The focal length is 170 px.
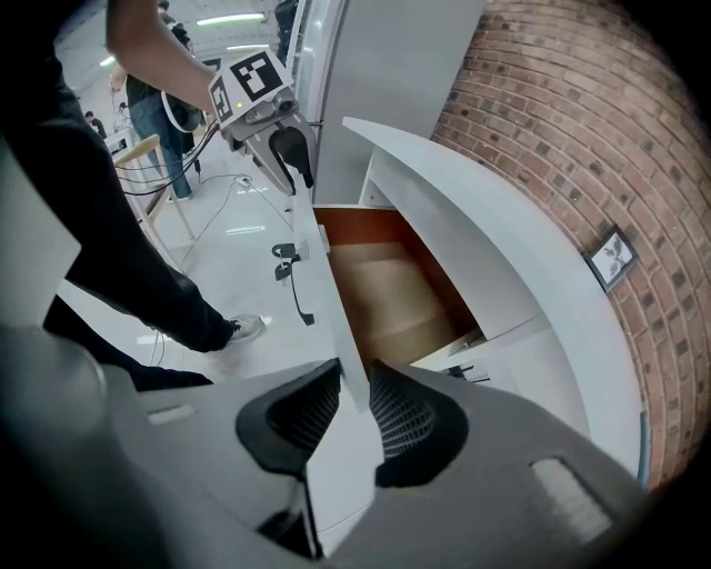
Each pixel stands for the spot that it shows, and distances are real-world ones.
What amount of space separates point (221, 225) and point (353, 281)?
45.57 inches

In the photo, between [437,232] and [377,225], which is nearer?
[437,232]

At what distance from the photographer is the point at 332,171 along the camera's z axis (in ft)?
1.925

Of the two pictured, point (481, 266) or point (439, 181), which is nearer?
point (439, 181)

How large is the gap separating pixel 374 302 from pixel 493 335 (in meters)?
0.199

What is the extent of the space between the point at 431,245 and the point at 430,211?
0.124 feet

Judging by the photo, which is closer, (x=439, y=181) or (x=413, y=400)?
(x=413, y=400)

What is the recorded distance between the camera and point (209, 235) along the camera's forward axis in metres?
0.859

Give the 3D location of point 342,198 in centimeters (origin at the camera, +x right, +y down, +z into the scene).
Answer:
(-6.2, -35.3, 70.3)

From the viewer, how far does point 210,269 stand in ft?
2.447

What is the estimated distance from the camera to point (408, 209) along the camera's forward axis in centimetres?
20.5

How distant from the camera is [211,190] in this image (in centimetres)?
109.9

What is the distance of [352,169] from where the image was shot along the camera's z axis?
60.6 centimetres

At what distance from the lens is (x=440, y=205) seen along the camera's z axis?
0.157m

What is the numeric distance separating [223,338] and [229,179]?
4.999ft

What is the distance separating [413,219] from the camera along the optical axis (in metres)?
0.199

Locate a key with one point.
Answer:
[287,255]

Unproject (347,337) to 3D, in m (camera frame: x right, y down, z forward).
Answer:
(-0.007, 0.044, 0.120)
